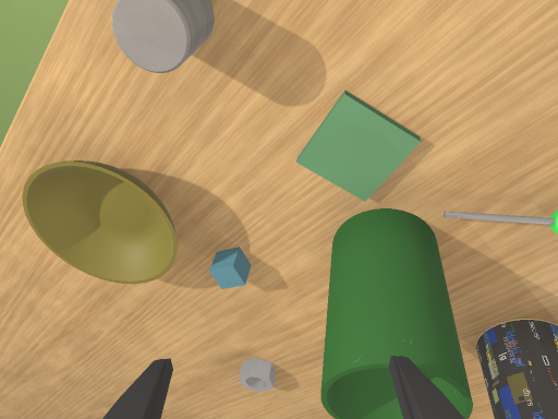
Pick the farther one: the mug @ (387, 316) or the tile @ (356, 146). The tile
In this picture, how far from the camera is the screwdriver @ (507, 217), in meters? 0.247 m
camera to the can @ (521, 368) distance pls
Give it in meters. 0.280 m
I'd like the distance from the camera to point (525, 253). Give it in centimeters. 27.3 cm
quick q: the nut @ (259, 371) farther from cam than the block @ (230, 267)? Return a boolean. True
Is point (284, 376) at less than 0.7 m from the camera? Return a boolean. True
